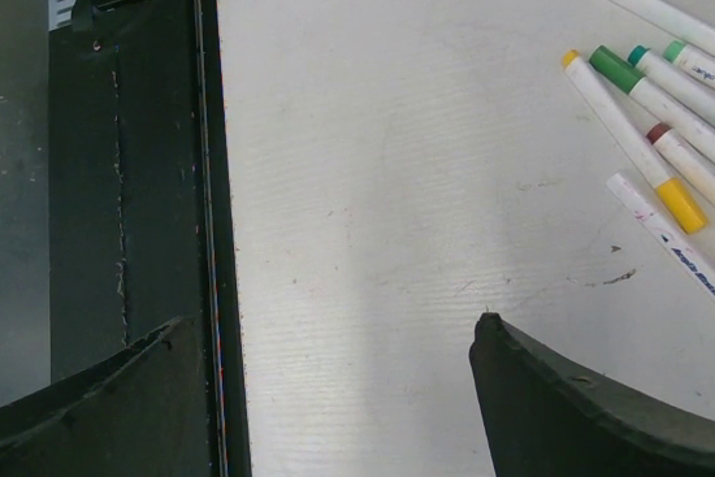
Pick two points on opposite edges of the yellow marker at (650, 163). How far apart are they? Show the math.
True span: about 12.3 cm
Opposite edges: (567, 53), (700, 229)
Span in pixels = sqrt((700 - 567)^2 + (229 - 53)^2) = 221 px
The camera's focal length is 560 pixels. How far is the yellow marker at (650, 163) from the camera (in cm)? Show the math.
Distance from the camera = focal length * true span / span in pixels = 560 * 12.3 / 221 = 31.2 cm
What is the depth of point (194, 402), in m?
0.379
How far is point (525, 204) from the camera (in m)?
0.329
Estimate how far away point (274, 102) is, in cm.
38.6
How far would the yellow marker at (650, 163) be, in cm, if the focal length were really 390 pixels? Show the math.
Distance from the camera = focal length * true span / span in pixels = 390 * 12.3 / 221 = 21.7 cm
